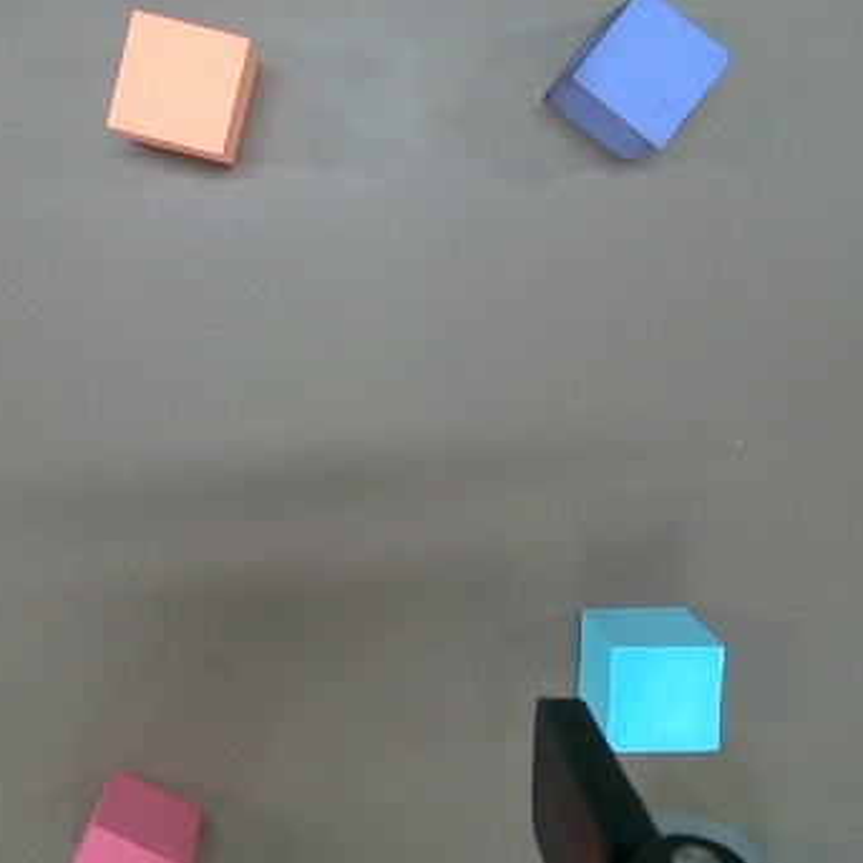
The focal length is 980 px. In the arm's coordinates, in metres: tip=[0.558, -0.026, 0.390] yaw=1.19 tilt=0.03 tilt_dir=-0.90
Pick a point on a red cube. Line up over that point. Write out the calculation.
Red cube: at (124, 854)
Where the gripper would land: (306, 378)
Gap right in the picture ≈ -0.102 m
Gap up in the picture ≈ -0.248 m
Picture right, in the arm's axes = (cos(yaw), sin(yaw)) = (cos(1.19), sin(1.19)) = (0.372, 0.928)
Picture up, in the arm's axes = (-sin(yaw), cos(yaw)) = (-0.928, 0.372)
Move = gap right × picture right + gap up × picture up = -0.102 × (0.372, 0.928) + (-0.248) × (-0.928, 0.372) = (0.192, -0.187) m
Goal = tip + move = (0.558, -0.026) + (0.192, -0.187) = (0.750, -0.213) m
Distance to move = √(0.192² + (-0.187)²) = 0.268 m
Lined up already (within 0.02 m)? 0.268 ≥ 0.02, so no
